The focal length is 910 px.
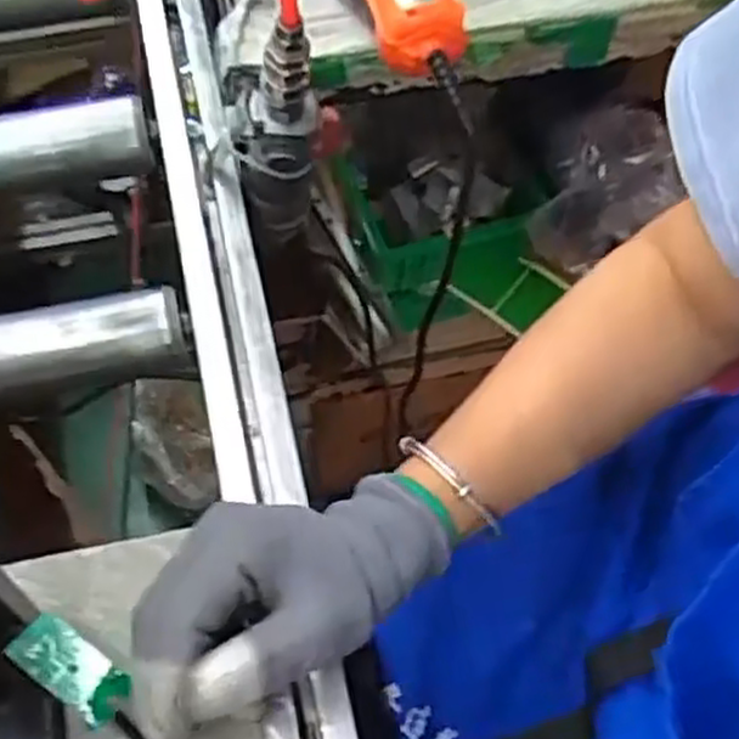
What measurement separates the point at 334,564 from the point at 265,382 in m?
0.136

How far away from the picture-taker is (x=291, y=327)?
0.786m

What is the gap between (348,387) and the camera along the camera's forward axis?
0.909 metres

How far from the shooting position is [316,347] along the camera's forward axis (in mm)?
870

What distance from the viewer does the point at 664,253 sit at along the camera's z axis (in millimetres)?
421

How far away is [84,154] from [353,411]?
0.578 meters

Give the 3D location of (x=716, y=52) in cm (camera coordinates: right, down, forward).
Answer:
(12.6, -11.5, 35.2)

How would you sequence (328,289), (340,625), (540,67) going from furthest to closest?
(328,289), (540,67), (340,625)

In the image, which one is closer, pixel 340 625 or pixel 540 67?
pixel 340 625

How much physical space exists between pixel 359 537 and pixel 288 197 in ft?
0.838

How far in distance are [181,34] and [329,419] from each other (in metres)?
0.568

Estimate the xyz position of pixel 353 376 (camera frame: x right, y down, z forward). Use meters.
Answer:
(-0.019, 0.009, 0.900)

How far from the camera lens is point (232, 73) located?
54.5 centimetres

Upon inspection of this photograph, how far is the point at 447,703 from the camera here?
48.2 centimetres

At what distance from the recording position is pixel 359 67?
561 mm

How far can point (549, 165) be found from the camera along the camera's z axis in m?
0.923

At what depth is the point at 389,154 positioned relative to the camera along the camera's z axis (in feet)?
2.788

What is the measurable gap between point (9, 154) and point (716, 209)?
1.351 ft

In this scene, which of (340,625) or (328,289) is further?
(328,289)

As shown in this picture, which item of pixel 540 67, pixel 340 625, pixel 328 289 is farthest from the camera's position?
pixel 328 289

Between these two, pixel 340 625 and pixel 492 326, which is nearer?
pixel 340 625

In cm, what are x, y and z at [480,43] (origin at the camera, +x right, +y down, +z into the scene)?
(6.5, -19.6, 57.4)

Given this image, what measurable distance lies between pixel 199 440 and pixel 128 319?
61.1 cm
